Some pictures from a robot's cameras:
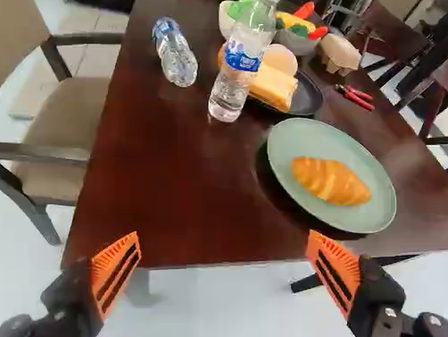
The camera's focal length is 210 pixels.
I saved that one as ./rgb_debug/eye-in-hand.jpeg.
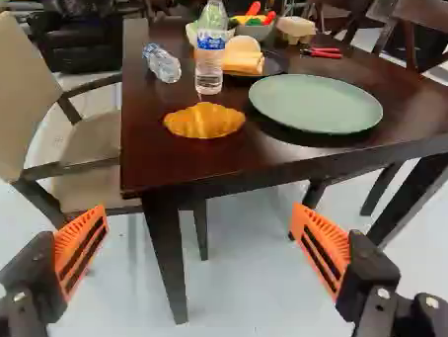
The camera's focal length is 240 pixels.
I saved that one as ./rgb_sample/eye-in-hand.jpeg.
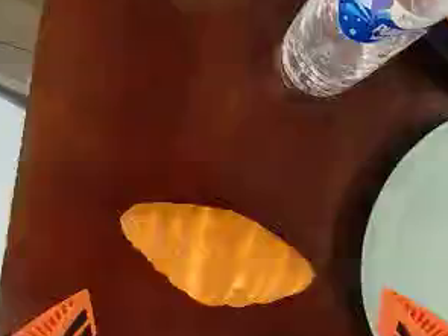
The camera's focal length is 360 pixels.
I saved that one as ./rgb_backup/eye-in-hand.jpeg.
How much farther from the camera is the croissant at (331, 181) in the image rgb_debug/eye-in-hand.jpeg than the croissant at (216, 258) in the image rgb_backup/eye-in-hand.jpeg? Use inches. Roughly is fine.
4 inches.

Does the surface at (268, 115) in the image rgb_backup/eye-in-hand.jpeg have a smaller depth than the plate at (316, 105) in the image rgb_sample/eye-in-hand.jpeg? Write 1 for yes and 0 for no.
1

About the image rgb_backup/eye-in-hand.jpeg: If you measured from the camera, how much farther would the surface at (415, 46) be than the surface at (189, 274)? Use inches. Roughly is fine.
3 inches.

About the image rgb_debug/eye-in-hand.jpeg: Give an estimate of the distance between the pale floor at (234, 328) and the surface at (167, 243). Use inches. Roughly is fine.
31 inches.

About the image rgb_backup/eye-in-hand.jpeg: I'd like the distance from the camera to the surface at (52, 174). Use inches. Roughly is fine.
10 inches.

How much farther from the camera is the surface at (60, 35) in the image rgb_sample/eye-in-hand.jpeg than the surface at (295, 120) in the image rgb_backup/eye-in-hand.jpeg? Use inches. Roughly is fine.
69 inches.

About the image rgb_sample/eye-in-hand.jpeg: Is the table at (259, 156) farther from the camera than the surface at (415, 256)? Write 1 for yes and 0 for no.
0

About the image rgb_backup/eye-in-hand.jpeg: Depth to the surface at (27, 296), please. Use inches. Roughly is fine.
10 inches.

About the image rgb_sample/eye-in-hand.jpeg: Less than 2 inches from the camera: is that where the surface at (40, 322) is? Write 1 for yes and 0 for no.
0

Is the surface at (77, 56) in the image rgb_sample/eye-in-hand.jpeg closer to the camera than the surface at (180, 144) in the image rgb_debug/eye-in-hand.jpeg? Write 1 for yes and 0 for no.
0

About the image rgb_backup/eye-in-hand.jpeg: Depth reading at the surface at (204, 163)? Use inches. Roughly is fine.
11 inches.

